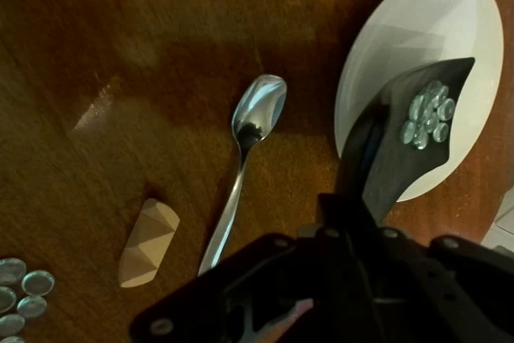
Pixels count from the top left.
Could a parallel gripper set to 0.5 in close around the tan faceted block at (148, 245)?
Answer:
No
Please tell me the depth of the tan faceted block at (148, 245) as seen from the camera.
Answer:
28 cm
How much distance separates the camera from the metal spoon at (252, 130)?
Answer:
30 cm
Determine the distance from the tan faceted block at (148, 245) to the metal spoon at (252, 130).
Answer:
12 cm
